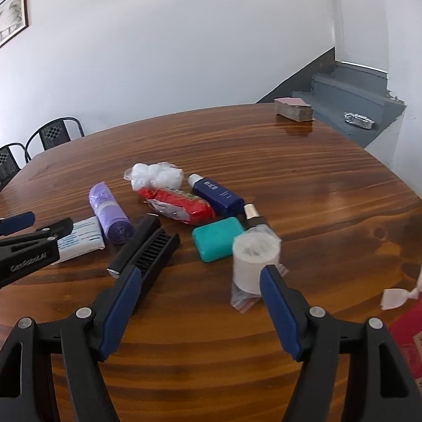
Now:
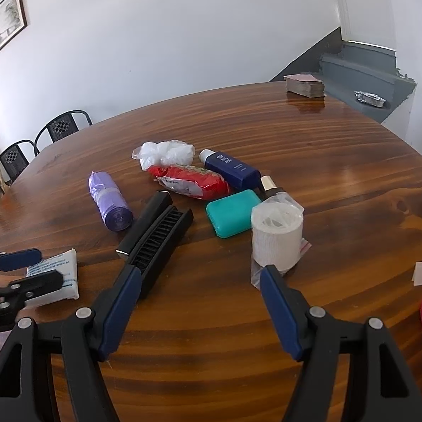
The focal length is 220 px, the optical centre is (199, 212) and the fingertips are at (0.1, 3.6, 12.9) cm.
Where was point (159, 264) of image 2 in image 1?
[149, 281]
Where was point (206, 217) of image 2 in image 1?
[192, 241]
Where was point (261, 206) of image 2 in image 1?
[242, 236]
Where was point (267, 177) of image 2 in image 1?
[250, 205]
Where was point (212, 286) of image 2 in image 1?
[196, 305]
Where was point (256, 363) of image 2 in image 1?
[235, 374]
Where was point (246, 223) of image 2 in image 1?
[229, 249]
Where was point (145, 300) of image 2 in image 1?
[135, 314]
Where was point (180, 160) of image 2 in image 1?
[169, 183]
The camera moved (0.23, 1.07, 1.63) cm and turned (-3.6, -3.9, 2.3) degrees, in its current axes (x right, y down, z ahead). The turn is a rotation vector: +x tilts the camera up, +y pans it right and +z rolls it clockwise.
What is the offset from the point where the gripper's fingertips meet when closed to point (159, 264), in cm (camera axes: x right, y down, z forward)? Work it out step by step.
Same point in image 1: (149, 281)
Lens distortion: small
Corrected for the turn = (149, 281) rotated by (3.6, 3.9, -2.3) degrees = (168, 267)
Parallax in x = 168 - 159 = 9 px, too small to triangulate
Depth by eye: about 17.8 cm
Right of the camera: about -3.3 cm
Down from the camera: about 4.4 cm
Offset = (right, down, depth) - fingertips = (-3.3, 4.4, 17.8) - (0.1, 3.6, 12.9) = (-3.4, 0.8, 4.9) cm
Is that point where the fingertips would close? no
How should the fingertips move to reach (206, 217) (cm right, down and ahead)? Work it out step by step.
Same point in image 1: (192, 241)
Lens distortion: small
Corrected for the turn = (192, 241) rotated by (3.6, 3.9, -2.3) degrees = (208, 227)
Parallax in y = 227 - 217 = 10 px
Pixels from centre = 227 - 212 = 15 px
Depth = (focal length * move down - pixels from centre * move ahead) / parallax = (220 * 1.07 - 15 * 1.63) / 10 = (235.4 - 24.45) / 10 = 210.95 / 10 = 21.1 cm
Right of the camera = (x - centre x) * depth / focal length = (206 - 199) * 21.1 / 220 = 0.7 cm
Down from the camera = (y - centre y) * depth / focal length = (217 - 212) * 21.1 / 220 = 0.5 cm
Offset = (right, down, depth) - fingertips = (0.7, 0.5, 21.1) - (0.1, 3.6, 12.9) = (0.6, -3.1, 8.2) cm
Is that point where the fingertips would close? no
